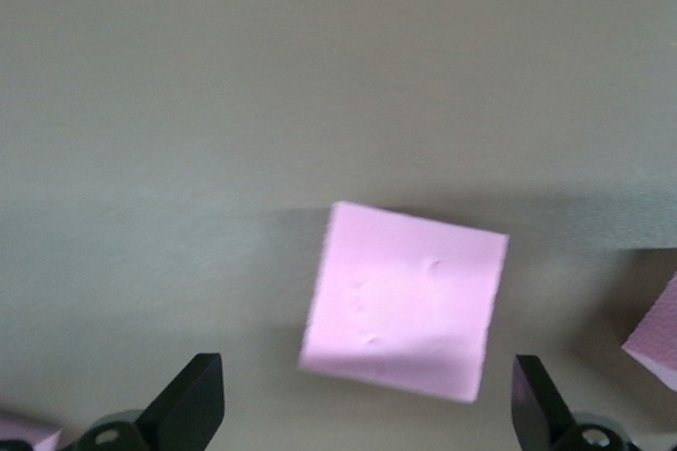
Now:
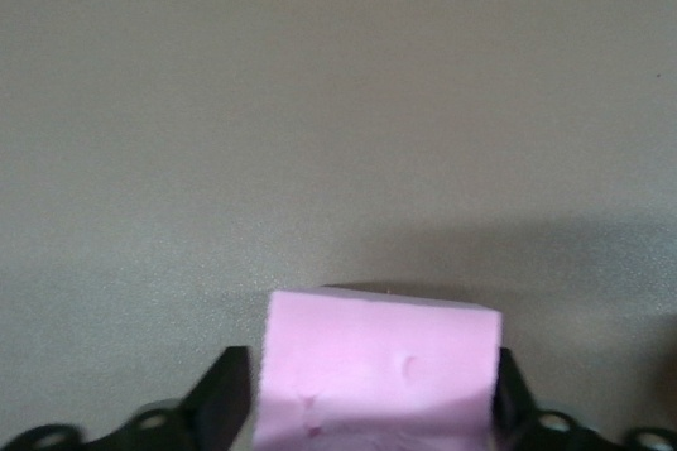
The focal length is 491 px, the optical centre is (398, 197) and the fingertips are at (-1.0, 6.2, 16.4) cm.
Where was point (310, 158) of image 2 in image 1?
[340, 102]
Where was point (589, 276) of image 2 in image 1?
[562, 214]
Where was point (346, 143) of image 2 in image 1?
[372, 91]
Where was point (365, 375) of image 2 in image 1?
[401, 270]
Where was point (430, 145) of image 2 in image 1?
[442, 98]
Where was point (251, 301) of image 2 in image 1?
[290, 216]
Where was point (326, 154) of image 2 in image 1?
[354, 99]
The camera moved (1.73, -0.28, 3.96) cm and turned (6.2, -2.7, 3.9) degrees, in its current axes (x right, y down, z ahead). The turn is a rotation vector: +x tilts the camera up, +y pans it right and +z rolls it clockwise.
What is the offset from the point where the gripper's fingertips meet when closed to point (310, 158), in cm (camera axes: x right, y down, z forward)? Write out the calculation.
Match in image 1: (340, 102)
Lens distortion: small
Corrected for the turn = (340, 102) rotated by (-6.2, 2.7, -3.9) degrees = (360, 160)
Parallax in x = 360 - 310 = 50 px
Pixels from centre = 360 - 398 = -38 px
Depth = (focal length * move right - pixels from centre * move ahead) / parallax = (491 * 1.73 - (-38) * 3.96) / 50 = (849.43 - (-150.48)) / 50 = 999.91 / 50 = 20.0 cm
Right of the camera = (x - centre x) * depth / focal length = (310 - 398) * 20.0 / 491 = -3.6 cm
Down from the camera = (y - centre y) * depth / focal length = (158 - 197) * 20.0 / 491 = -1.6 cm
From the fingertips = (right, down, depth) - fingertips = (-3.6, -1.6, 20.0) - (-1.0, 6.2, 16.4) = (-2.6, -7.8, 3.6) cm
Would the fingertips close on that exact spot? no
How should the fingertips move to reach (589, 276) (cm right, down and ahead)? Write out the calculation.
Match in image 1: (562, 214)
Lens distortion: small
Corrected for the turn = (562, 214) rotated by (-6.2, 2.7, -3.9) degrees = (592, 256)
Parallax in y = 256 - 276 = -20 px
Pixels from centre = 256 - 197 = 59 px
Depth = (focal length * move down - pixels from centre * move ahead) / parallax = (491 * (-0.28) - 59 * 3.96) / (-20) = (-137.48 - 233.64) / (-20) = -371.12 / (-20) = 18.6 cm
Right of the camera = (x - centre x) * depth / focal length = (589 - 398) * 18.6 / 491 = 7.2 cm
Down from the camera = (y - centre y) * depth / focal length = (276 - 197) * 18.6 / 491 = 3.0 cm
From the fingertips = (right, down, depth) - fingertips = (7.2, 3.0, 18.6) - (-1.0, 6.2, 16.4) = (8.2, -3.2, 2.2) cm
Would the fingertips close on that exact spot? no
